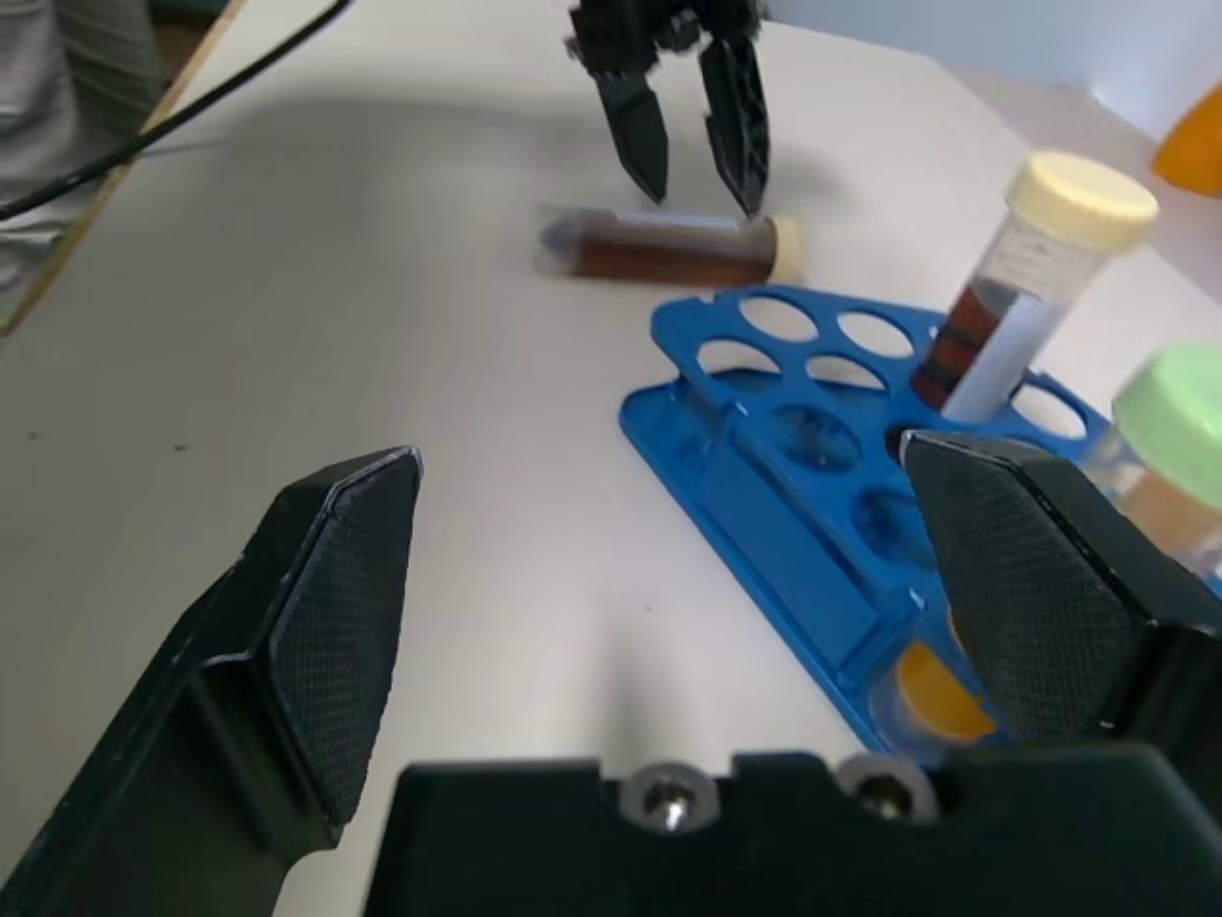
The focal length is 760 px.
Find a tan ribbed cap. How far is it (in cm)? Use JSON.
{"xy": [1089, 205], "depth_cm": 18.1}
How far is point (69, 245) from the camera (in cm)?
27.0
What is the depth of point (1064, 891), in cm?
4.0
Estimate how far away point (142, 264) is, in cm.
27.0
